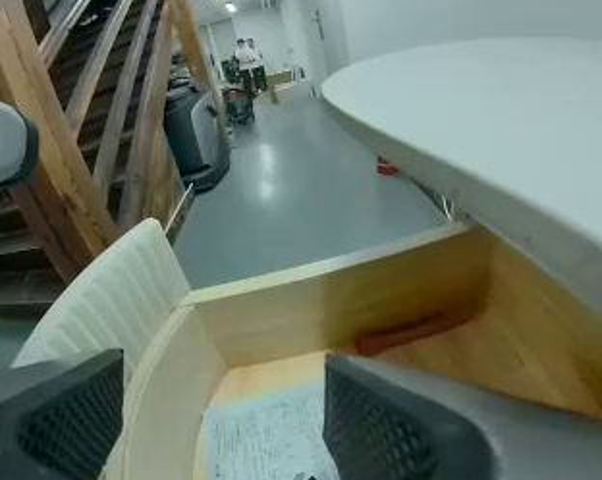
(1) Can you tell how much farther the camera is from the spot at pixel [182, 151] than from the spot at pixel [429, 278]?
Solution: 145 cm.
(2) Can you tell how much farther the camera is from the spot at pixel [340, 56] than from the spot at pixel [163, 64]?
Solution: 74 cm.
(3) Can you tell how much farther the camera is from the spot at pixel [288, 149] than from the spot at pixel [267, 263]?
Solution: 104 cm.
